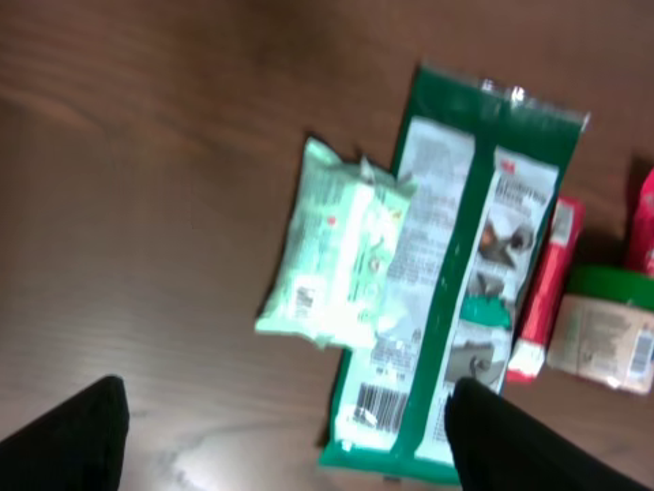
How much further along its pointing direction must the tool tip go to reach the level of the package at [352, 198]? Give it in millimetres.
The package at [352, 198]: 203 millimetres.
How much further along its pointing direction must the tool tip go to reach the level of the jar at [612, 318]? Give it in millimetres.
The jar at [612, 318]: 190 millimetres.
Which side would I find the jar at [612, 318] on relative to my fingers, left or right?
My answer: right.
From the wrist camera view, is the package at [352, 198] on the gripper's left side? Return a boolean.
False
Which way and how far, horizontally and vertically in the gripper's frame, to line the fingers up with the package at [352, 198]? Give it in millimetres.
It's 44 millimetres to the right and 27 millimetres down.
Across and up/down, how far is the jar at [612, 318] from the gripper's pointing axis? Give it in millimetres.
The sideways and vertical offset from the gripper's axis to the jar at [612, 318] is 236 millimetres to the right and 113 millimetres down.
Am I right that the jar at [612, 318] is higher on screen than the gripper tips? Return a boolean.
True.
